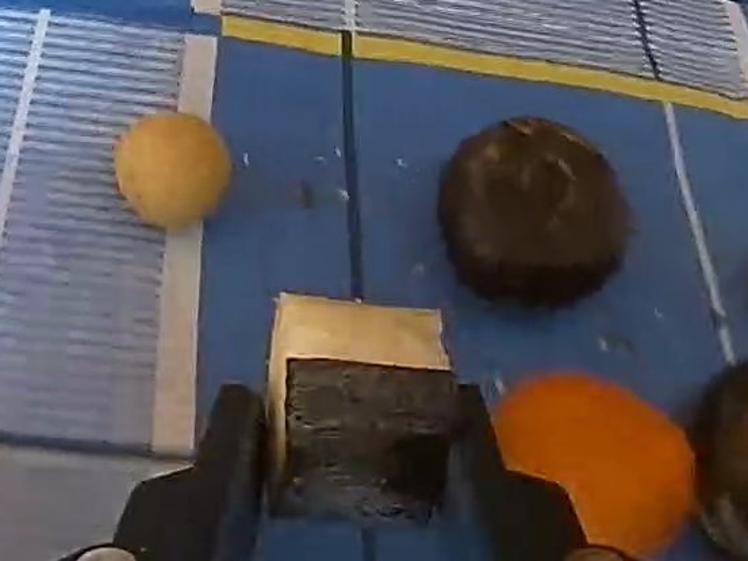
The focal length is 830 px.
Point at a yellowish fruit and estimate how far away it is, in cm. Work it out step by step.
Location: (173, 160)
Edges: (130, 126), (212, 208)
Span in the image = sqrt((212 - 130)**2 + (208 - 126)**2) = 116 px
True span ~ 2.4 cm
Distance = focal length * true span / span in the image = 830 * 2.4 / 116 = 17.2 cm
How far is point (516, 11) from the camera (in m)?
0.23
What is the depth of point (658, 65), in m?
0.24
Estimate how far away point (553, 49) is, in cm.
22.9
